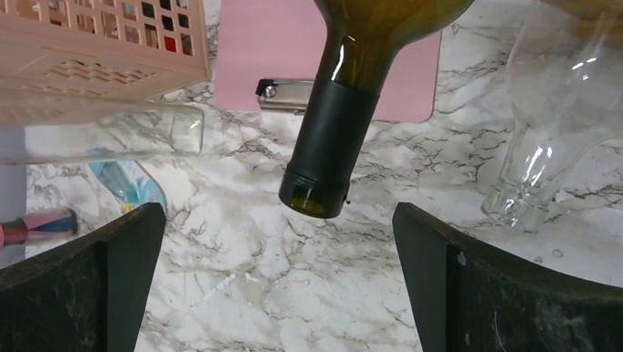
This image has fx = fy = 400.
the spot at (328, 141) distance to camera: 6.4 inches
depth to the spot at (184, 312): 17.8 inches
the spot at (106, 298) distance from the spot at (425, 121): 9.9 inches
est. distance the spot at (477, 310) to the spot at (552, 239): 8.4 inches
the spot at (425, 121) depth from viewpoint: 11.7 inches
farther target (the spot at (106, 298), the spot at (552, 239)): The spot at (552, 239)
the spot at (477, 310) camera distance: 3.4 inches
